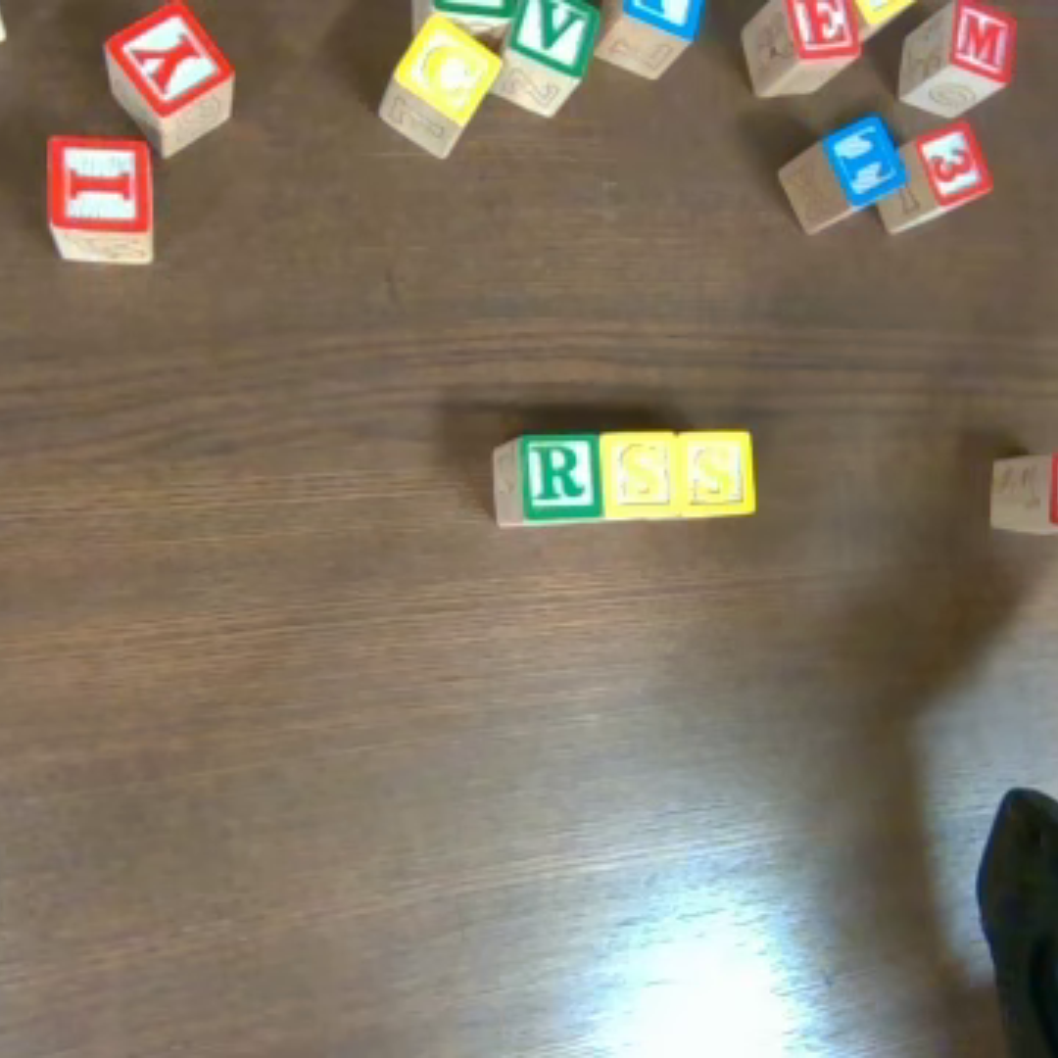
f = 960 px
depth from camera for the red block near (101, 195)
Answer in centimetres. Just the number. 30.1
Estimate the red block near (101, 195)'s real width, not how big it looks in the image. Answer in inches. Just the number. 1.2
